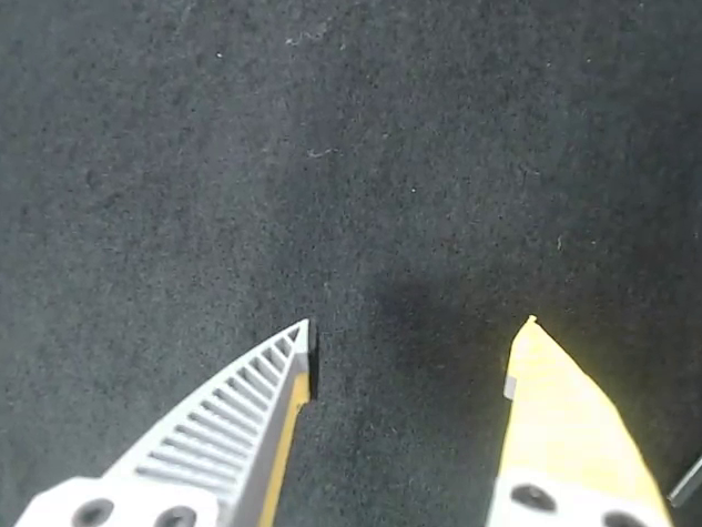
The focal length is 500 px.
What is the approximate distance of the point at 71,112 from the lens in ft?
0.541

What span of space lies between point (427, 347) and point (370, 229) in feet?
0.133

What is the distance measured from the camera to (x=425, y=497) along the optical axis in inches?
6.14

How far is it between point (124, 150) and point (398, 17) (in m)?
0.097

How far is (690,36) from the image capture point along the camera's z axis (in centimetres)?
15.0

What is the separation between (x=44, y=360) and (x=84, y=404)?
0.020 metres

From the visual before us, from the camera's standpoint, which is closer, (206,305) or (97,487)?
(97,487)

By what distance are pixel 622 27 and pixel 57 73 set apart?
7.05 inches

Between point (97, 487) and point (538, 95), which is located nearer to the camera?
point (97, 487)

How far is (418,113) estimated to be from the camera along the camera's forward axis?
15.6 centimetres

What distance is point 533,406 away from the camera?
0.317 ft

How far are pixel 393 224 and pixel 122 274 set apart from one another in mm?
89

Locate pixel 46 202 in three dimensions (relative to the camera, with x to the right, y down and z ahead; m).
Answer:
(-0.101, -0.020, 0.166)

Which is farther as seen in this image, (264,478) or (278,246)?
(278,246)

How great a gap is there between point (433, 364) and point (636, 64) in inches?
4.24

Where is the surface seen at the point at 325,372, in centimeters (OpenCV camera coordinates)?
(-0.8, 3.4, 15.8)

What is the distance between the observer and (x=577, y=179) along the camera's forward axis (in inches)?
6.01

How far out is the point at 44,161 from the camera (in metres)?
0.166

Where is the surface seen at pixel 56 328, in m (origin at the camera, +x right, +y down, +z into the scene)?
(-0.097, 0.022, 0.165)

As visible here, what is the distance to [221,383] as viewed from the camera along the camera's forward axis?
0.101 m

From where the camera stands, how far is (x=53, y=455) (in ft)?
0.541
